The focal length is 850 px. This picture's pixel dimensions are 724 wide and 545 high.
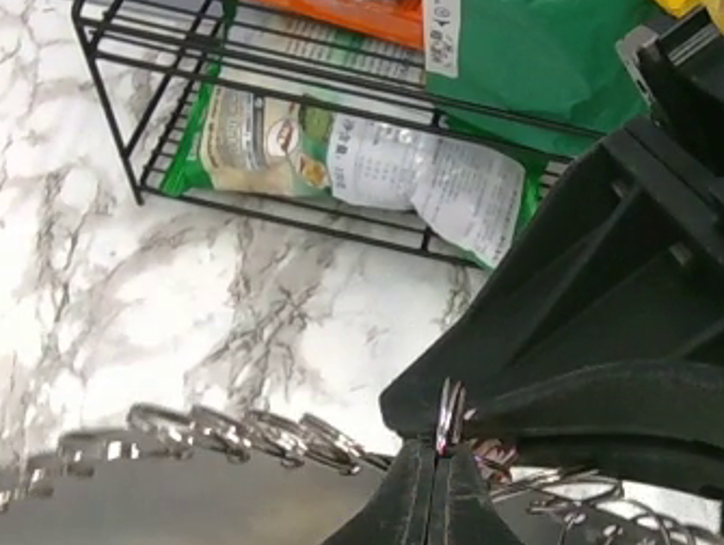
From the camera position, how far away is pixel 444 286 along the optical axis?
623mm

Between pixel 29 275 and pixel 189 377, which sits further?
pixel 29 275

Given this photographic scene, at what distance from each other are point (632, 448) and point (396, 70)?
0.453m

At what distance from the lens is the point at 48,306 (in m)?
0.619

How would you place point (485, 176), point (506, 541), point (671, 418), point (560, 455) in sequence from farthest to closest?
point (485, 176)
point (560, 455)
point (671, 418)
point (506, 541)

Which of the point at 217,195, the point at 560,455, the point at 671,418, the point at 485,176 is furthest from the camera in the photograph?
the point at 217,195

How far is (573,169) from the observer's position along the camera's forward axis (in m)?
0.175

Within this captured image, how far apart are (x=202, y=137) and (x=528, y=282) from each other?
18.01 inches

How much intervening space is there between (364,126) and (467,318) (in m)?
0.388

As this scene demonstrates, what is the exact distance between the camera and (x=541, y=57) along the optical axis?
44.7 cm

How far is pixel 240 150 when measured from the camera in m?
0.601

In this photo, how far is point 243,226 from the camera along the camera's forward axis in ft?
2.136

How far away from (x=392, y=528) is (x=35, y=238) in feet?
1.966

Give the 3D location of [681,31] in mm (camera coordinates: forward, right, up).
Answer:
(151, 58, 44)

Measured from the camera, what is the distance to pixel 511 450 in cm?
16.7

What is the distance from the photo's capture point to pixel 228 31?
2.055 feet

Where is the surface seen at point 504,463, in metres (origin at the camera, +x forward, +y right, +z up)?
(0.168, 0.029, -0.039)

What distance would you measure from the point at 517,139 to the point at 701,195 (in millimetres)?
376

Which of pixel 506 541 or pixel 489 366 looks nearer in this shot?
pixel 506 541

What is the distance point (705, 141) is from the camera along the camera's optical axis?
0.159m

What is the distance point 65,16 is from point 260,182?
26.7cm

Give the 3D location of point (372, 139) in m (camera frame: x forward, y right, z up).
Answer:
(0.561, 0.008, 0.085)

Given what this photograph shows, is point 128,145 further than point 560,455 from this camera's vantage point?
Yes
